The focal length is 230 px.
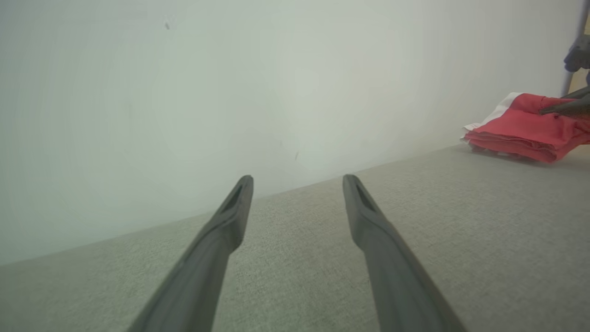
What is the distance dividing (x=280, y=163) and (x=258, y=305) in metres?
0.357

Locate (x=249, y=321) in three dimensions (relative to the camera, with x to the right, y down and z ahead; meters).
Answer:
(-0.028, 0.086, 0.130)

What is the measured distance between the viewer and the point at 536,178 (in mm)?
268

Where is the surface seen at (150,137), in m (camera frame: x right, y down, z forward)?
(-0.241, -0.065, 0.362)

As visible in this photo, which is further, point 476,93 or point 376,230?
point 476,93

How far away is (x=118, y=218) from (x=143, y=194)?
0.195ft

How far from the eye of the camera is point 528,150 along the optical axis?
329 mm

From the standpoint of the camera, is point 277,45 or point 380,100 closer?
point 277,45

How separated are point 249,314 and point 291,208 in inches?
5.31

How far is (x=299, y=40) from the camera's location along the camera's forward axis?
1.395 ft

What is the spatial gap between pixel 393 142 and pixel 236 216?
61.4cm

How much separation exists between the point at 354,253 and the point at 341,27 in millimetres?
466

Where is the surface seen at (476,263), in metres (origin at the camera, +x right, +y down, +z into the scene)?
(0.129, 0.062, 0.154)

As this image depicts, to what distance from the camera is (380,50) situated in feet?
1.677

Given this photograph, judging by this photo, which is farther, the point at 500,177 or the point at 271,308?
the point at 500,177

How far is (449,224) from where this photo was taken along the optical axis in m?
0.197

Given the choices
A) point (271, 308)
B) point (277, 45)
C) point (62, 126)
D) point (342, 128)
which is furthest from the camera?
point (342, 128)

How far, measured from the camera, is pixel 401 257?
6.8cm

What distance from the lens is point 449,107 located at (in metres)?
0.670

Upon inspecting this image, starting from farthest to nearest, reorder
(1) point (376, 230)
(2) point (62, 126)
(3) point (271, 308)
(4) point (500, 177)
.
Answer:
(2) point (62, 126) > (4) point (500, 177) > (3) point (271, 308) > (1) point (376, 230)

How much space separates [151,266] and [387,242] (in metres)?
0.195

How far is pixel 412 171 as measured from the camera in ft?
1.065

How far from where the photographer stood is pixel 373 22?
1.585ft
